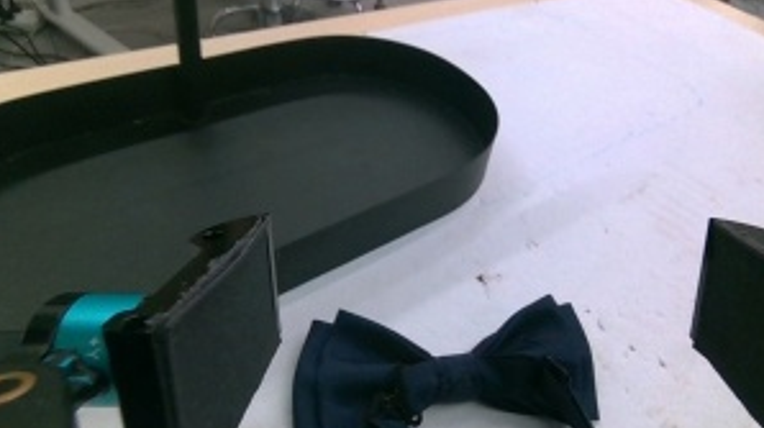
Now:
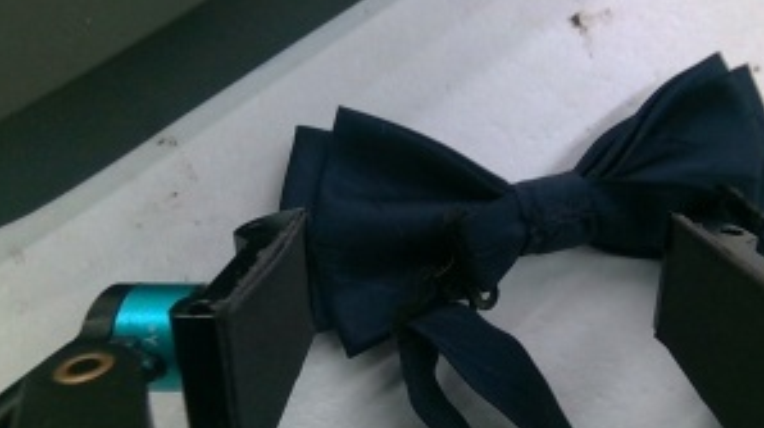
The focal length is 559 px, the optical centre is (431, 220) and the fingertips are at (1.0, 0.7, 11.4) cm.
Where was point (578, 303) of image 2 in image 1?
out of view
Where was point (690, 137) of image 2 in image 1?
[535, 338]
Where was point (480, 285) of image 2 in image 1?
[412, 410]
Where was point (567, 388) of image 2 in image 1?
out of view
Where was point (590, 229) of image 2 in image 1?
[477, 384]
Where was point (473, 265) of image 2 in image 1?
[408, 397]
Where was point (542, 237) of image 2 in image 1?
[449, 384]
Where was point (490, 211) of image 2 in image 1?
[419, 367]
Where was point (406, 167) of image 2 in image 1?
[374, 344]
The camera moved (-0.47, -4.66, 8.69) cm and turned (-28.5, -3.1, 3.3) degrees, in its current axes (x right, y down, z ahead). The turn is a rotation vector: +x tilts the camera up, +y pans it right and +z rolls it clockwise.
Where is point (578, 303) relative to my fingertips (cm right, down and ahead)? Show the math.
Match in image 1: out of view, so can't triangulate
Depth by eye ≈ 13.4 cm
Right of the camera = (x − centre x) × depth ÷ focal length = (578 − 431) × 13.4 ÷ 559 = 3.5 cm
Down from the camera = (y − centre y) × depth ÷ focal length = (303 − 220) × 13.4 ÷ 559 = 2.0 cm
From the fingertips = (right, down, depth) − fingertips = (3.5, 2.0, 13.4) − (1.0, 0.7, 11.4) = (2.5, 1.3, 2.0) cm
Would closing now pinch that exact spot? no
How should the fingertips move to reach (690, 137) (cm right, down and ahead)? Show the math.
Match in image 1: (535, 338)
Lens distortion: small
Corrected for the turn = (535, 338) rotated by (28.5, 3.1, -3.3) degrees = (569, 46)
Disparity in x = 569 − 690 = -121 px
Pixels from centre = 569 − 431 = 138 px
Depth = (focal length × move right − pixels from centre × move ahead) ÷ disparity = (559 × (-0.47) − 138 × 8.69) ÷ (-121) = (-262.73 − 1199.22) ÷ (-121) = -1461.95 ÷ (-121) = 12.1 cm
Right of the camera = (x − centre x) × depth ÷ focal length = (690 − 431) × 12.1 ÷ 559 = 5.6 cm
Down from the camera = (y − centre y) × depth ÷ focal length = (137 − 220) × 12.1 ÷ 559 = -1.8 cm
From the fingertips = (right, down, depth) − fingertips = (5.6, -1.8, 12.1) − (1.0, 0.7, 11.4) = (4.6, -2.5, 0.7) cm
Would closing now pinch that exact spot? no
